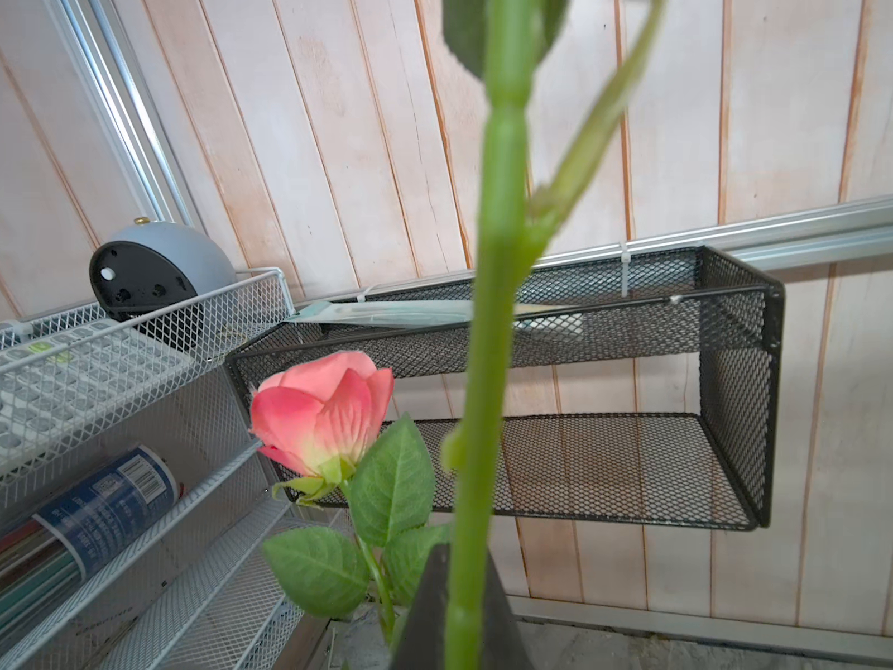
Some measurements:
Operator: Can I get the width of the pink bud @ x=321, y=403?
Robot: I'd estimate 4.2 cm.
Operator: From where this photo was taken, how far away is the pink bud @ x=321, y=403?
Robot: 16.6 cm.
